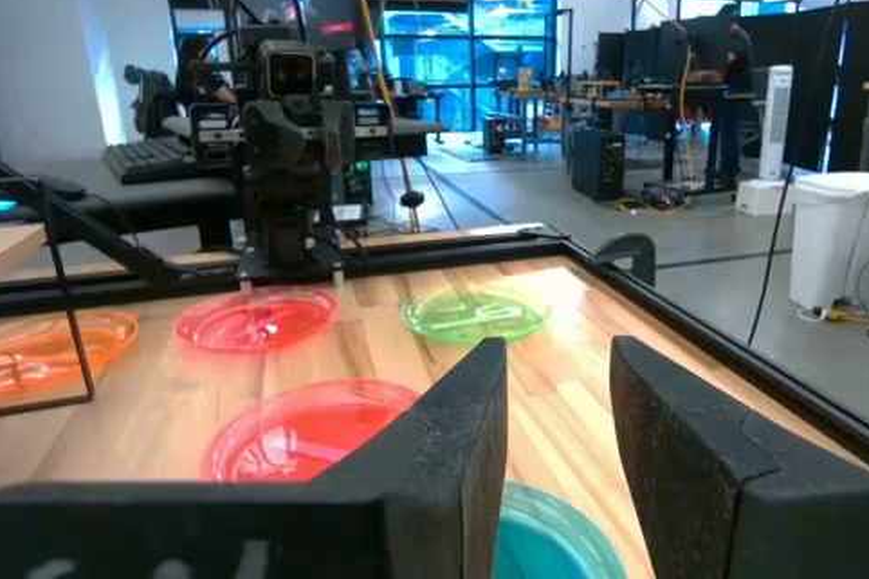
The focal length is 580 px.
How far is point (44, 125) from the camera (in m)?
4.449
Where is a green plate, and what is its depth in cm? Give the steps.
Position in the image: (471, 311)
Endpoints: (402, 314), (547, 314)
Span in pixels = 547 - 402 = 145 px
Actual span ≈ 15.7 cm
Distance = focal length * actual span / span in pixels = 580 * 15.7 / 145 = 62.8 cm
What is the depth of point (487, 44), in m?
5.574
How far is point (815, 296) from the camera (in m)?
2.800
